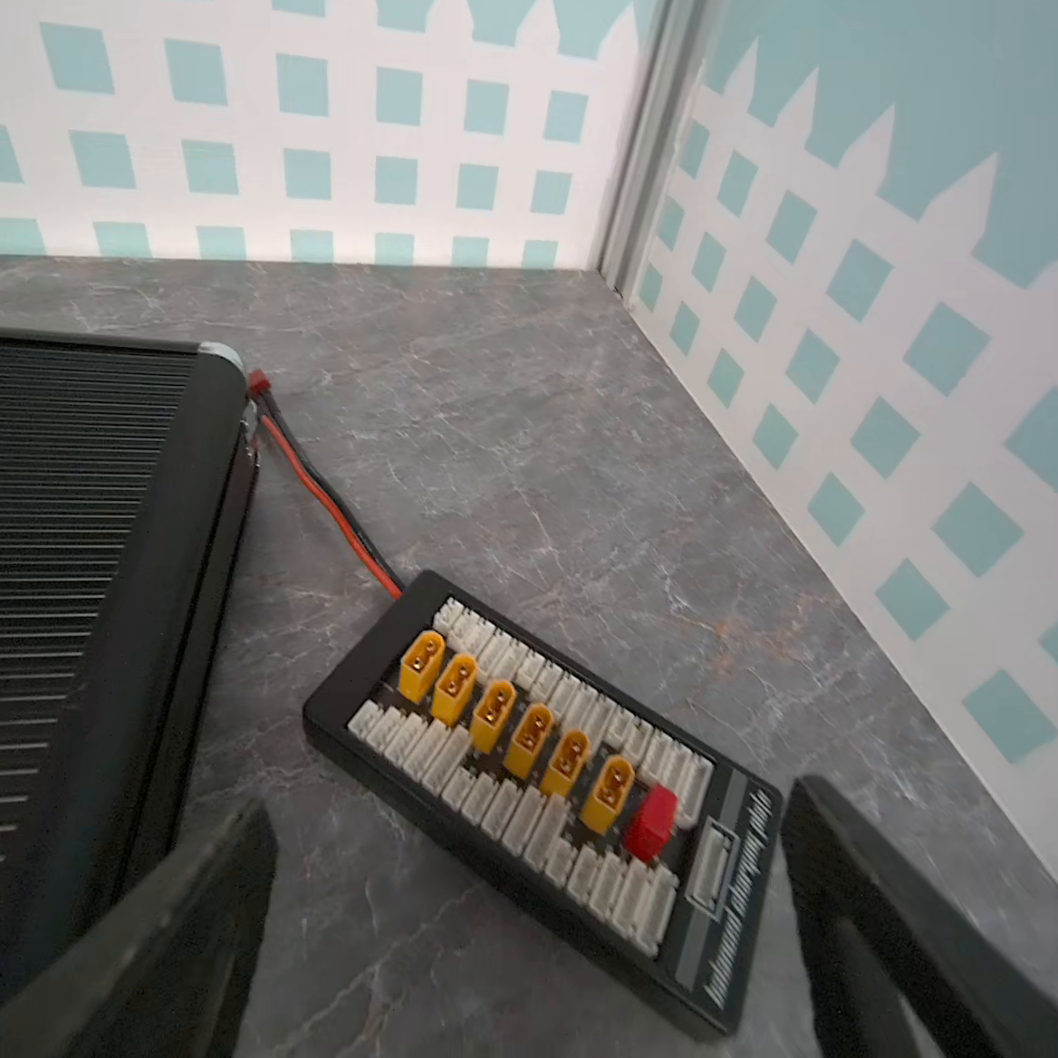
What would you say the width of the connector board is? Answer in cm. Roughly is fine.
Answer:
7 centimetres
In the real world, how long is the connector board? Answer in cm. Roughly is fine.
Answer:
14 centimetres
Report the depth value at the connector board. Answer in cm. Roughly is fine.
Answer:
18 centimetres
